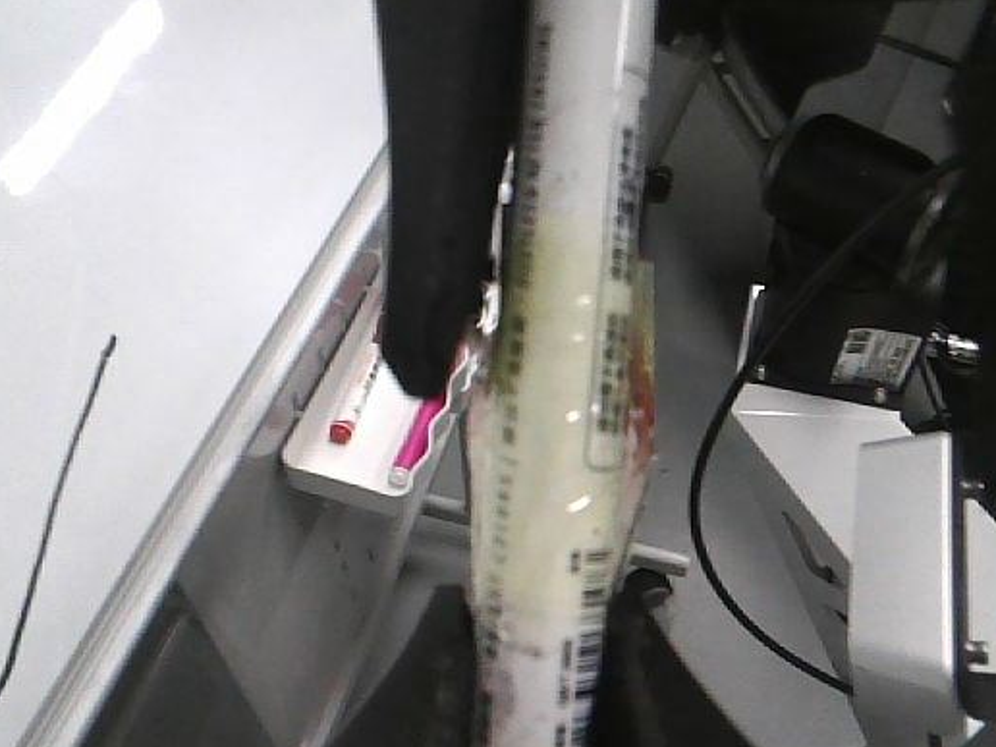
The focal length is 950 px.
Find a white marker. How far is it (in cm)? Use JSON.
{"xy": [549, 423], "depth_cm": 9.3}
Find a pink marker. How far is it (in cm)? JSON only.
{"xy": [415, 442], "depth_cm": 61.2}
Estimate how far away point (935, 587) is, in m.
0.22
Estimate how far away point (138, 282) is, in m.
0.41
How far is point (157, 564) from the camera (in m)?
0.39
